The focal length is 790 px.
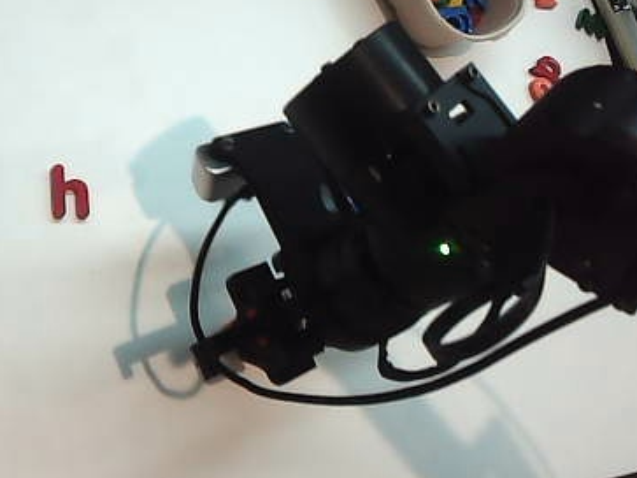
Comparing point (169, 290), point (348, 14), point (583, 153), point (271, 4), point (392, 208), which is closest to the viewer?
point (583, 153)

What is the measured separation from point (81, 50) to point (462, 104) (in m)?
0.269

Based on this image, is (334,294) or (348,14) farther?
(348,14)

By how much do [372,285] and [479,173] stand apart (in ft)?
0.280

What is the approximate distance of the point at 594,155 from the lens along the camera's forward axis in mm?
258

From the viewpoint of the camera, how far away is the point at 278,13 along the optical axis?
1.874ft

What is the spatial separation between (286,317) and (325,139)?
11.2cm

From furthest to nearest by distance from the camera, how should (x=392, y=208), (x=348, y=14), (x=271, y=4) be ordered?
(x=348, y=14) > (x=271, y=4) > (x=392, y=208)

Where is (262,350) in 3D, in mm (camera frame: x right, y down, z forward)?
(-28, 55, 395)

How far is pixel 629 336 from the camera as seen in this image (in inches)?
26.09

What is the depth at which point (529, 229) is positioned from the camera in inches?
10.86

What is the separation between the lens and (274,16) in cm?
56.8

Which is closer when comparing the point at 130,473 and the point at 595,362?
the point at 130,473

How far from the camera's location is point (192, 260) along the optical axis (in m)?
0.483

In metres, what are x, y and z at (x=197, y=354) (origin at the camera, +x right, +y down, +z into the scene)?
(-0.058, 0.055, 0.380)

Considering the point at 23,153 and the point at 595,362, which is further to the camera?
the point at 595,362

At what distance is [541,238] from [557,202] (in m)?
0.013

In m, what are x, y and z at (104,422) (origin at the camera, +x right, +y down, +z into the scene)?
(-0.116, 0.099, 0.430)

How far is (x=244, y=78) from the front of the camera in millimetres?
540

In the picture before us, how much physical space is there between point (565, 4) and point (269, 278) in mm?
485

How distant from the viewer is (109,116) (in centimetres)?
47.9

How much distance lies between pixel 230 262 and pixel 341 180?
0.185m

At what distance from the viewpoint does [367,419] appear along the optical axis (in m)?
0.517
